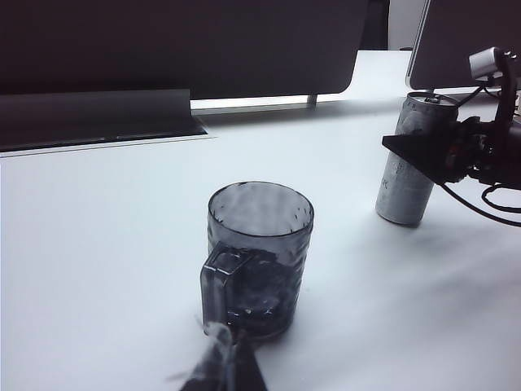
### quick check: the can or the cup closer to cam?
cup

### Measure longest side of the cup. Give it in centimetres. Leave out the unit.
11.1

